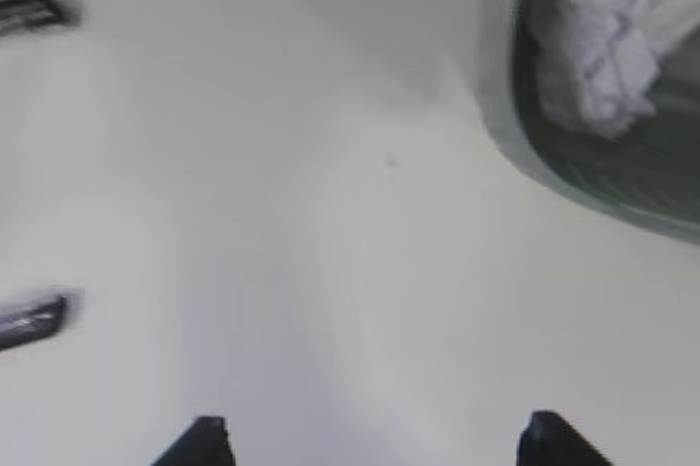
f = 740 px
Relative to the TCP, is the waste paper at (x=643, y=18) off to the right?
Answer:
yes
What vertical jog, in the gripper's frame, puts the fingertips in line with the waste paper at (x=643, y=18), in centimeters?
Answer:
Move the gripper 5.2 centimeters up.
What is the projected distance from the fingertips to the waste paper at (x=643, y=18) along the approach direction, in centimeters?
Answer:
That'd be 12.5 centimeters.
